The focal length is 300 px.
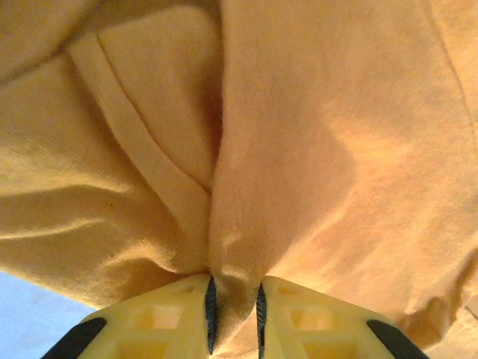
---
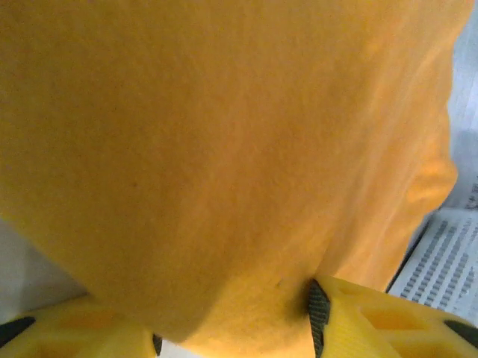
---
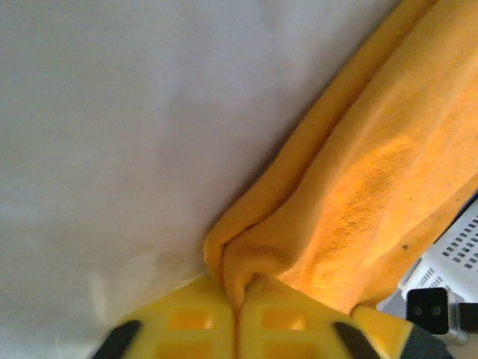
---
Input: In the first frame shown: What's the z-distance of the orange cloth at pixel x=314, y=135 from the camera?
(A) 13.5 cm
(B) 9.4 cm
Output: (B)
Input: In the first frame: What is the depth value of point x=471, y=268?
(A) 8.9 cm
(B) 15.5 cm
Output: (B)
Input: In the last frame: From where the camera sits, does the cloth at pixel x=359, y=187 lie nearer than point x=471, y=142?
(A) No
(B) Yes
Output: (B)
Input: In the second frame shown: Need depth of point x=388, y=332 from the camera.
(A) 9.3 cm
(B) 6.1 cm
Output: (B)
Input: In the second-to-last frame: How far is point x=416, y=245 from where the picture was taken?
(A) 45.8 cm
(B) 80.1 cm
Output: (A)
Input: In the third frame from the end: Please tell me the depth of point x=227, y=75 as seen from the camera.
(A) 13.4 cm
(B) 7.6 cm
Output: (B)
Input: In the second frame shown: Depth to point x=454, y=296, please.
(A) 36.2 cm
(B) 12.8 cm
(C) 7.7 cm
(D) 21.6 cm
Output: (A)
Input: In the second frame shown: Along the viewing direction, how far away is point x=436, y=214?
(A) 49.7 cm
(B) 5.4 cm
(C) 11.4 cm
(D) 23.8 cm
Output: (A)
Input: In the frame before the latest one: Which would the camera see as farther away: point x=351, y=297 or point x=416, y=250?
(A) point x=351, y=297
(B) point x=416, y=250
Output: (B)
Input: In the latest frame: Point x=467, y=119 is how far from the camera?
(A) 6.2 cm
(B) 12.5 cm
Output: (B)
